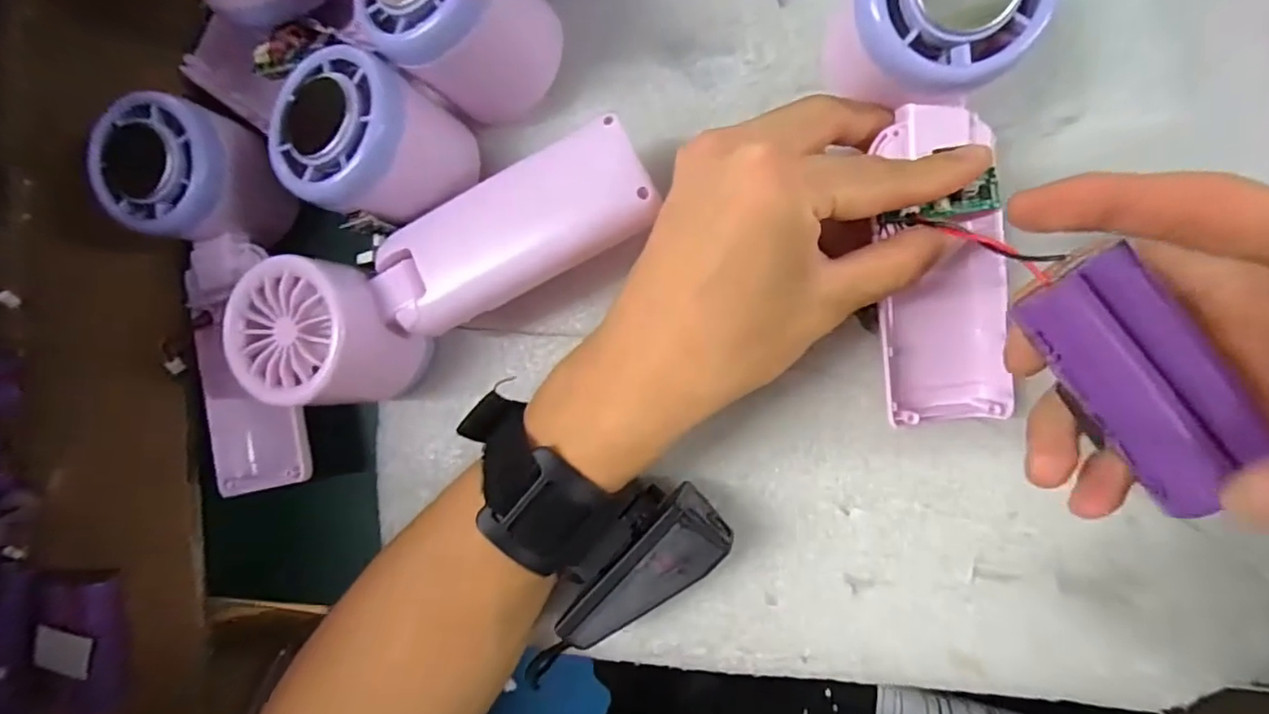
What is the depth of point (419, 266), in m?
0.195
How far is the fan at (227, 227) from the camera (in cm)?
24.7
